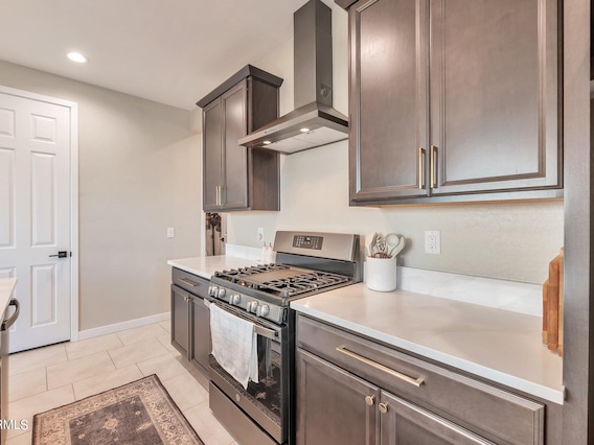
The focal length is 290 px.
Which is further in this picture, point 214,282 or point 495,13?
point 214,282

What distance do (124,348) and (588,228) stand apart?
3.47 meters

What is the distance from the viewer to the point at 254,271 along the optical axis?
6.56 ft

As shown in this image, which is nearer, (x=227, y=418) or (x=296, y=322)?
(x=296, y=322)

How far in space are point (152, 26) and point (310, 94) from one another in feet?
4.36

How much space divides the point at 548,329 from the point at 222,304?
151 centimetres

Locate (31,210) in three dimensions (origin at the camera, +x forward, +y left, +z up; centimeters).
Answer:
(271, 261, 12)

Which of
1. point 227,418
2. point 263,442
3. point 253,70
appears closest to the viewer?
point 263,442

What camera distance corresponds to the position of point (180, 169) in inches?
146

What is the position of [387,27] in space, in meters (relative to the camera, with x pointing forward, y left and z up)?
(1.38, -0.43, 0.93)

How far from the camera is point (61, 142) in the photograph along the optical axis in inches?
113

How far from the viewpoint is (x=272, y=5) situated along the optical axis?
1.93 meters

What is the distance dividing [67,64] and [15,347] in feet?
9.03

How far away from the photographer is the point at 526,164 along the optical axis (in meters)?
0.99

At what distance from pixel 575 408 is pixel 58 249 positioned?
381 centimetres

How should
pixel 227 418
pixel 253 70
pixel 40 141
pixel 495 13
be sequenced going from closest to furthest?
pixel 495 13 < pixel 227 418 < pixel 253 70 < pixel 40 141

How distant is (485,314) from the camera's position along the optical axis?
4.02 ft

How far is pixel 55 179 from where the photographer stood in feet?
9.30

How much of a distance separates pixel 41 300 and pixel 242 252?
6.81 ft

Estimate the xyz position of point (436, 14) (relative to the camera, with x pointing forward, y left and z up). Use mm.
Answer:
(1205, -576, 865)

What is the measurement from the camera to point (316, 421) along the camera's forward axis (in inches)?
49.5

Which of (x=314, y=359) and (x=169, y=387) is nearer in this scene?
(x=314, y=359)

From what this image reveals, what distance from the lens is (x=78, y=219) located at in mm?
2954
